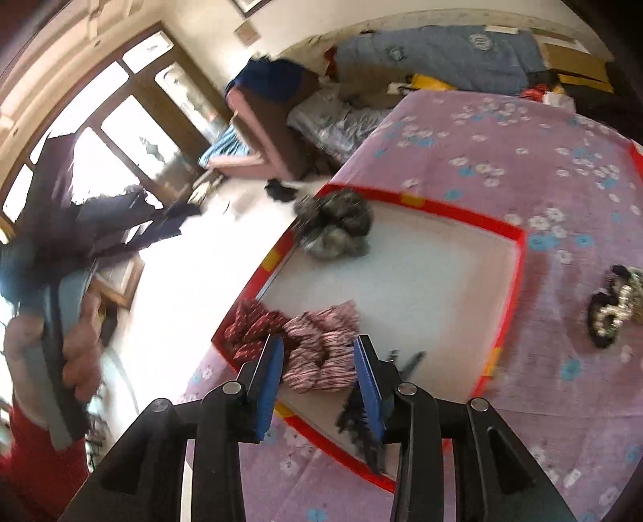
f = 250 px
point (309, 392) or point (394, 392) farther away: point (309, 392)
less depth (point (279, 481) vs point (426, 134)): point (279, 481)
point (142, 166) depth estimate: 236 cm
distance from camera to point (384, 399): 7 cm
